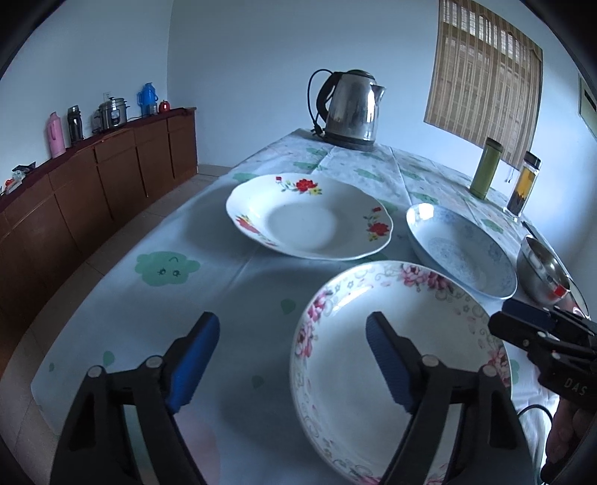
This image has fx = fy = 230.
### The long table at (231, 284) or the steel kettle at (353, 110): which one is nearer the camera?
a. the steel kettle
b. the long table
b

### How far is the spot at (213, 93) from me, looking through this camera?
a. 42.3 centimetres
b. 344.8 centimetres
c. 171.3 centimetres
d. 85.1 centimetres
c

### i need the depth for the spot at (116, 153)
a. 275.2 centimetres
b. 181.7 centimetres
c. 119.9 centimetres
c

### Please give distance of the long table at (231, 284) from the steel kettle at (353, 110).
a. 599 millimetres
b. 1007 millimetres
a

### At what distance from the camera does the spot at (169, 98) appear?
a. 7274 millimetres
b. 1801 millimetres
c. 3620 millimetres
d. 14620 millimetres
b

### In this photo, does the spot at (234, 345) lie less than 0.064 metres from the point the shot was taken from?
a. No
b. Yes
a

